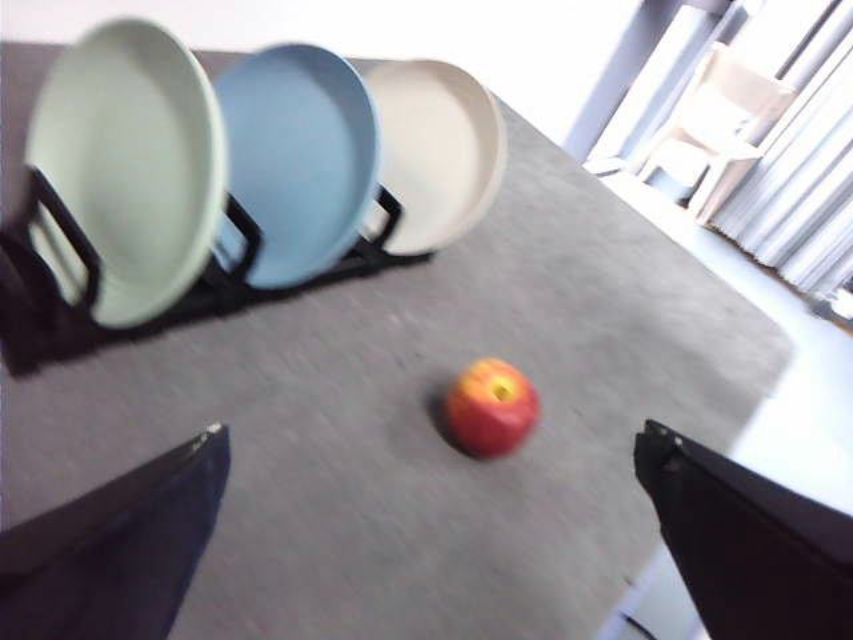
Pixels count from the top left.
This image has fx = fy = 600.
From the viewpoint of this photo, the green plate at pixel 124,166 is 442 mm away.
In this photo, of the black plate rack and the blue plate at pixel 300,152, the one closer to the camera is the black plate rack.
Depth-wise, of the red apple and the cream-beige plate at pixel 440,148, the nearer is the red apple.
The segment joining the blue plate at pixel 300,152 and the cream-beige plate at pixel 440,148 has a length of 168 mm.
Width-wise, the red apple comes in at 71 mm.
